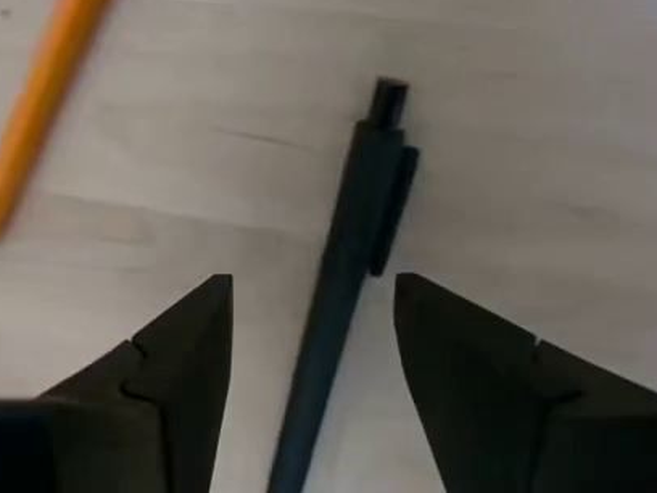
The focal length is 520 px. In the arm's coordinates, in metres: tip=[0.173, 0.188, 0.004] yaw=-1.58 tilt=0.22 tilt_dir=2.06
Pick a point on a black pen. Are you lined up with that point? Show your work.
Black pen: at (343, 268)
Spot straight below the gripper: (317, 263)
Offset right in the picture ≈ 0.006 m
Offset up in the picture ≈ 0.000 m
Picture right, in the arm's axes = (cos(yaw), sin(yaw)) = (cos(-1.58), sin(-1.58)) = (-0.009, -1.000)
Picture up, in the arm's axes = (-sin(yaw), cos(yaw)) = (1.000, -0.009)
Move = offset right · picture right + offset up · picture up = 0.006 · (-0.009, -1.000) + 0.000 · (1.000, -0.009) = (0.000, -0.006) m
New position = tip + move = (0.173, 0.188) + (0.000, -0.006) = (0.173, 0.182) m
Distance to move = √(0.000² + (-0.006)²) = 0.006 m
Lined up (within 0.02 m)? 0.006 < 0.02, so yes
